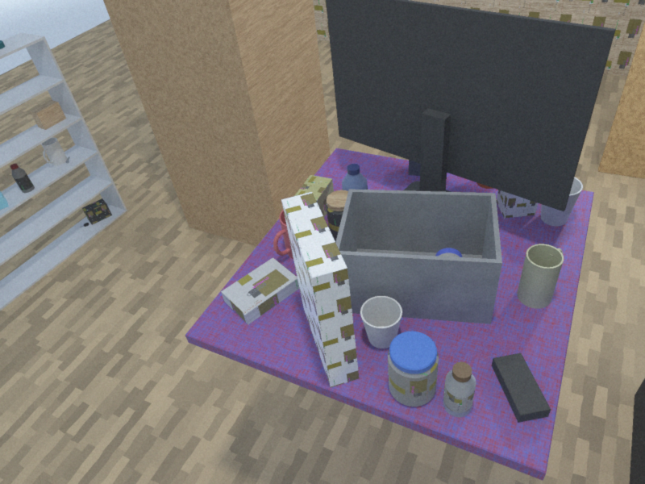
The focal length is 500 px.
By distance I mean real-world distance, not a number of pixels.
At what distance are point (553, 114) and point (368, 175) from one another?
0.571m

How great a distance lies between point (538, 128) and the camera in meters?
0.940

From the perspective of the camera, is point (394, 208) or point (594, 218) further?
point (594, 218)

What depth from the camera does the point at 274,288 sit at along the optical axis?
3.518ft

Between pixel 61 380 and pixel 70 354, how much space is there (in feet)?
0.395

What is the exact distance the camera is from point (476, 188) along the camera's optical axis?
130.3 centimetres

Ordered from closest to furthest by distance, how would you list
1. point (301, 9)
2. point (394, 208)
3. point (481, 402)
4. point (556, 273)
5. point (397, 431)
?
point (481, 402), point (556, 273), point (394, 208), point (397, 431), point (301, 9)

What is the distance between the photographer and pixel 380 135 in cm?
121.6

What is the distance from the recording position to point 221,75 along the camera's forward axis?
1798 mm

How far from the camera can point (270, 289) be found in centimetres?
107.0

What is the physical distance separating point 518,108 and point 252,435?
1.322m

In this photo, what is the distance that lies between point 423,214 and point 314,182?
32.1 cm

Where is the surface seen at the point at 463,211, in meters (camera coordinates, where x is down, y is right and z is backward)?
(-0.063, 0.296, -1.049)

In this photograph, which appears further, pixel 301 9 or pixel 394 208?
pixel 301 9

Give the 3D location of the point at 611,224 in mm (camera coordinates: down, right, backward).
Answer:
(-78, 1295, -2246)

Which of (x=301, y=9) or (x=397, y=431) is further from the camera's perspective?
(x=301, y=9)

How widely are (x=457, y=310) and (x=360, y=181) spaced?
0.390m

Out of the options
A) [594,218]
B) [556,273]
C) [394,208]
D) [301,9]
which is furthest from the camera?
[594,218]

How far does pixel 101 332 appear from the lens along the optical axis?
2102mm

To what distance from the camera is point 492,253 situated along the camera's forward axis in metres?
0.942

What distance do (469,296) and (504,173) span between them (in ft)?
0.937

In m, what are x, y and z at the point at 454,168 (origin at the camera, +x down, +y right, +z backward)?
(-0.164, 0.296, -1.126)

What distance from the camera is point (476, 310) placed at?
967 millimetres
